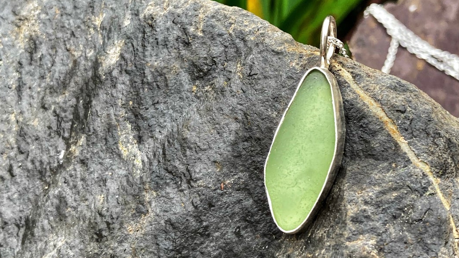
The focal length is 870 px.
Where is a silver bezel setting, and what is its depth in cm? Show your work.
Position in the image: (335, 156)
Edge pixels: (297, 232), (332, 76)
Size in pixels = √((332 − 297)² + (232 − 76)²) = 160 px
Actual size ≈ 2.5 cm
Distance = focal length × actual size / size in pixels = 870 × 2.5 / 160 = 13.6 cm
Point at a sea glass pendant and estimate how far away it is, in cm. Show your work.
Position in the image: (306, 143)
Edge pixels: (287, 232), (334, 20)
Size in pixels = √((334 − 287)² + (232 − 20)²) = 217 px
Actual size ≈ 3.5 cm
Distance = focal length × actual size / size in pixels = 870 × 3.5 / 217 = 14.0 cm
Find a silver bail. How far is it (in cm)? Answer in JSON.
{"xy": [326, 42], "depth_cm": 14.5}
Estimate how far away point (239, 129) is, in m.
0.147
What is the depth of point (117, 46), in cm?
15.7
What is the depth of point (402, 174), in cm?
13.9
